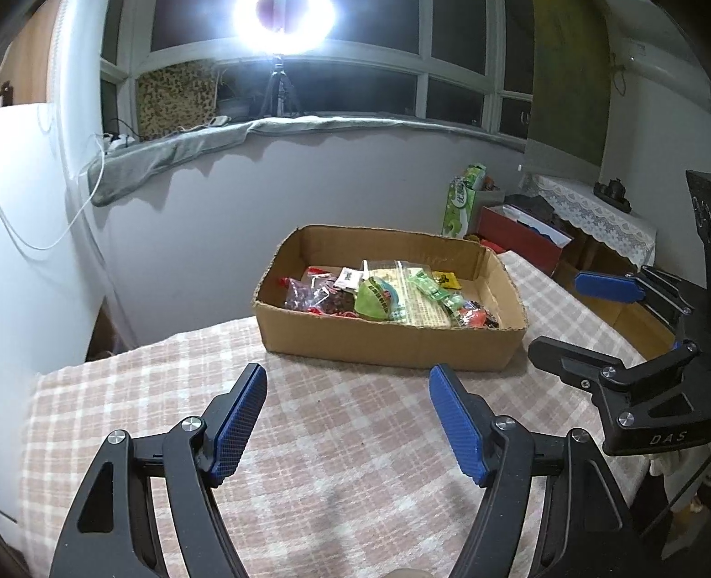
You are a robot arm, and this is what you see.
Relative to the camera, the point at <455, 172> sits at a depth of 87 centimeters.
Comparing the point at <132, 435> and the point at <427, 94>, the more distant object is the point at <427, 94>.
From the viewpoint of this photo, the point at <295, 403> is 23 centimeters away.
The distance from the camera to the point at <289, 131> comes out to 57 centimeters.
Along the camera's viewing axis, the point at <431, 458> is 19 centimeters out.
Along the camera's viewing axis, the point at <439, 350> is 24 centimeters out.
The distance from the point at <455, 172> to the point at <431, 458> is 91 centimeters.
